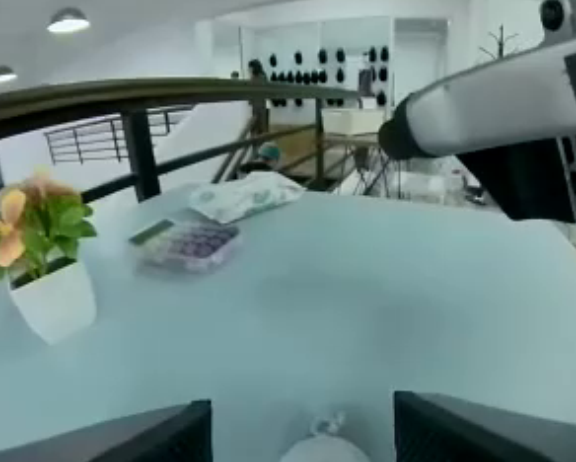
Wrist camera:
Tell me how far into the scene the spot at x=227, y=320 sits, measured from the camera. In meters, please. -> 0.25
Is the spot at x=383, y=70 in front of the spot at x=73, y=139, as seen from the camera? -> yes
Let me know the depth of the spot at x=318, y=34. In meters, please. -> 4.42
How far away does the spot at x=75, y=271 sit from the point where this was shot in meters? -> 0.22
